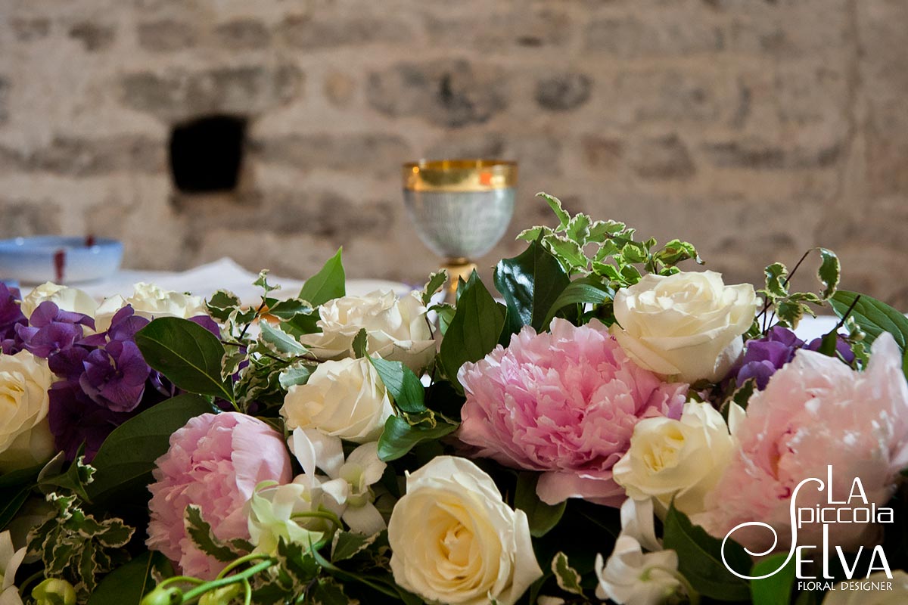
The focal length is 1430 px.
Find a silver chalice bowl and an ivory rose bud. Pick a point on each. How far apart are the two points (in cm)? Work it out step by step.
Silver chalice bowl: at (459, 209), depth ≈ 141.7 cm
Ivory rose bud: at (684, 324), depth ≈ 73.2 cm
Difference in the image plane ≈ 15.2 cm
Depth difference = 141.7 - 73.2 = 68.5 cm
Straight-line distance = √(difference in the image plane² + depth difference²) = √(15.2² + 68.5²) = 70.2 cm
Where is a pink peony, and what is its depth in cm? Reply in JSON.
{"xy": [563, 408], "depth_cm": 73.8}
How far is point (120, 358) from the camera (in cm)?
81.7
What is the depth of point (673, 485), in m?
0.702
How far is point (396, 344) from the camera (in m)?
0.802
